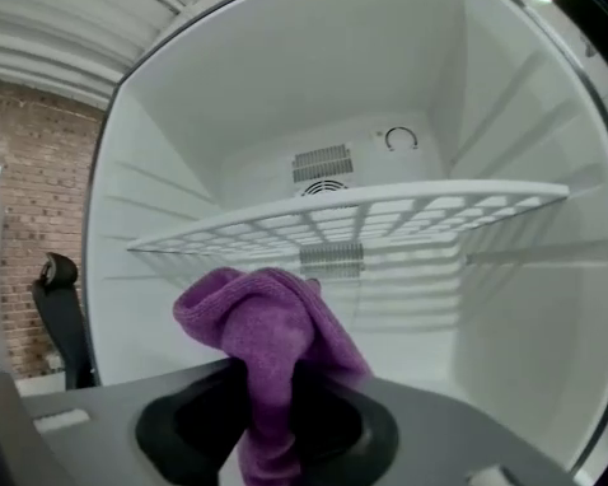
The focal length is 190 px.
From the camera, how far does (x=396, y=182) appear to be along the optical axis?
25.4cm

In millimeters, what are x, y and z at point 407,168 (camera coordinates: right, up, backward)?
(144, 104, -253)

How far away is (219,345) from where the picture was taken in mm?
92

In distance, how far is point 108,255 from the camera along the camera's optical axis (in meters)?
0.120

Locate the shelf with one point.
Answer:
(366,219)

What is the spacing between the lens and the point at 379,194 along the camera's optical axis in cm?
9.5

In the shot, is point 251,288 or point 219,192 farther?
point 219,192

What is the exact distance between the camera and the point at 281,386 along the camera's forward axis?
0.259ft

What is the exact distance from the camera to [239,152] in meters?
0.313

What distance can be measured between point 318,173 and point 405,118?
157 mm

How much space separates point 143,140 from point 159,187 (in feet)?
0.201

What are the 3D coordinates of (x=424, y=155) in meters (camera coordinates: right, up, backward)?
(0.171, 0.124, -0.249)

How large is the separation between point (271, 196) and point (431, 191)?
241 millimetres

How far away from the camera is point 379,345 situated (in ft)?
0.771

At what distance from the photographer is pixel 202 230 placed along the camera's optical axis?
12.1cm

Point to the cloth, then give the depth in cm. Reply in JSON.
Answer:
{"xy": [265, 341], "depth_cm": 8.3}

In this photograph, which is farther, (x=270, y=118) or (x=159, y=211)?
(x=270, y=118)

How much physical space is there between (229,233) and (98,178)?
145mm

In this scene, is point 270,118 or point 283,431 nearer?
point 283,431
